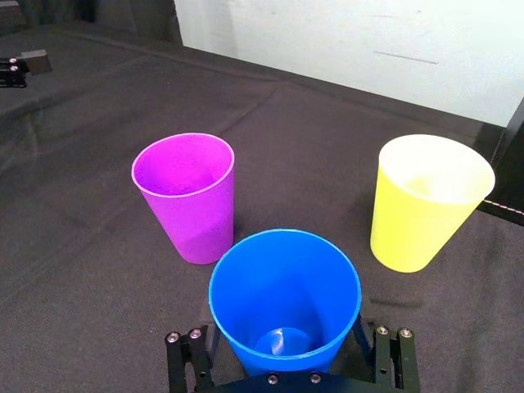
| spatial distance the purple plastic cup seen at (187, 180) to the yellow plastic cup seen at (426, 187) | 174 mm. |
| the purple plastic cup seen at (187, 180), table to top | 82 mm. |
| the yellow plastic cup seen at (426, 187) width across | 61 mm. |
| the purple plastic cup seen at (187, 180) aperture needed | 54 mm. |
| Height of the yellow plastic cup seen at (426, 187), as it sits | 82 mm. |
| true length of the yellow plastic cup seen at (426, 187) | 91 mm. |
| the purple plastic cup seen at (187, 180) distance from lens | 242 mm. |
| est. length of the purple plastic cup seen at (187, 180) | 89 mm. |
